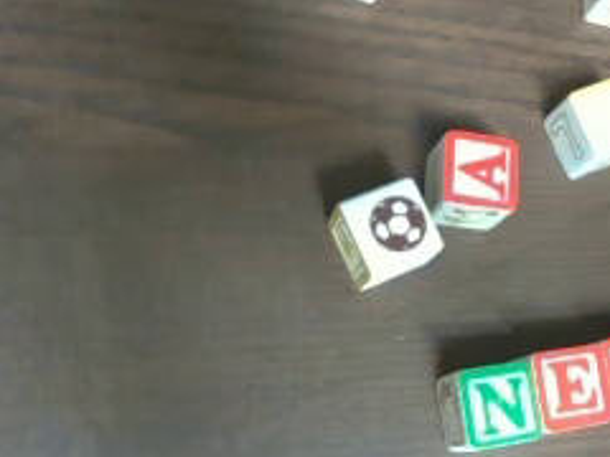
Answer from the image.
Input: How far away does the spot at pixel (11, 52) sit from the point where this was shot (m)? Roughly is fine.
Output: approximately 0.34 metres
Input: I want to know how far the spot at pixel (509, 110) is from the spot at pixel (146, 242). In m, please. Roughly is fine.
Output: approximately 0.16 metres
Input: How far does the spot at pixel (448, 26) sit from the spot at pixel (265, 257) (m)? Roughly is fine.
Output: approximately 0.13 metres
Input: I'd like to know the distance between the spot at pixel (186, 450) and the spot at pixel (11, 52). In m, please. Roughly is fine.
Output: approximately 0.16 metres
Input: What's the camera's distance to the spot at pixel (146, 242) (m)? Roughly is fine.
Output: approximately 0.32 metres
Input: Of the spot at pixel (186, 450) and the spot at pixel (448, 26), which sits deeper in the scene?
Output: the spot at pixel (448, 26)
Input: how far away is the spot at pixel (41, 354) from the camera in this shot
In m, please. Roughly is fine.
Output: approximately 0.31 metres
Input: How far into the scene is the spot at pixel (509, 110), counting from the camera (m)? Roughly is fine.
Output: approximately 0.36 metres
